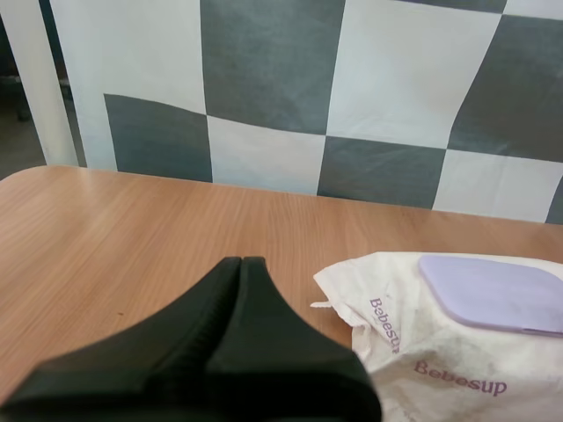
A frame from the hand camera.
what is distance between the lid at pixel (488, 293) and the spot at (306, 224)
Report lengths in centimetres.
Approximately 21.4 cm.
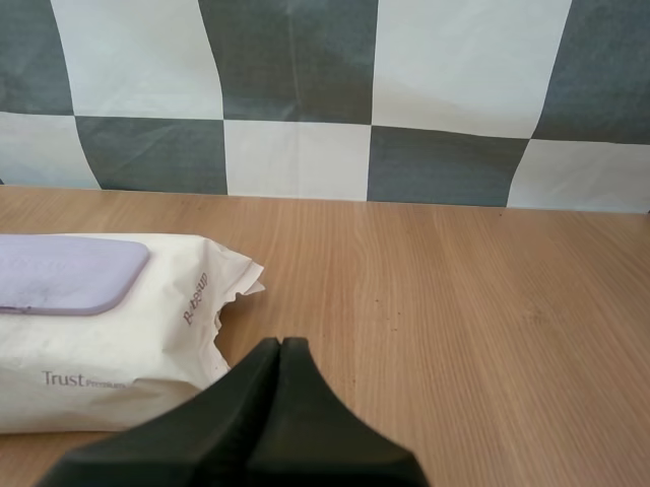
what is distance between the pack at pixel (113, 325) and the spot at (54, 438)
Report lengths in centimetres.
Approximately 8.1 cm.
